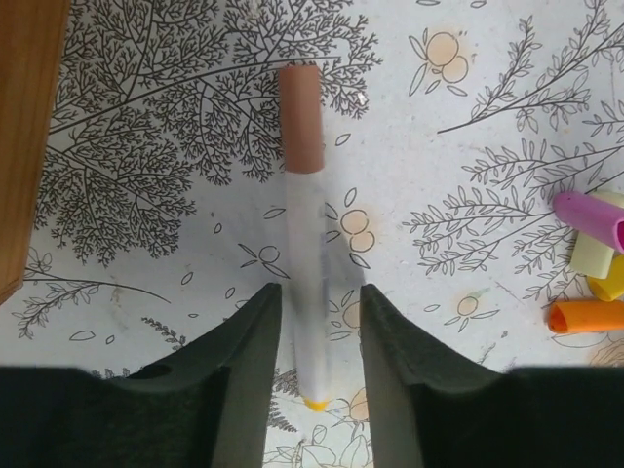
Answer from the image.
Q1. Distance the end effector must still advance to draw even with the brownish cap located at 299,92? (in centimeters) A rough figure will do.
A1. 3 cm

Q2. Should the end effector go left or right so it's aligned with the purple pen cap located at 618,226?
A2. Right

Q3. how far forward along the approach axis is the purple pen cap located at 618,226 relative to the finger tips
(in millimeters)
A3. 6 mm

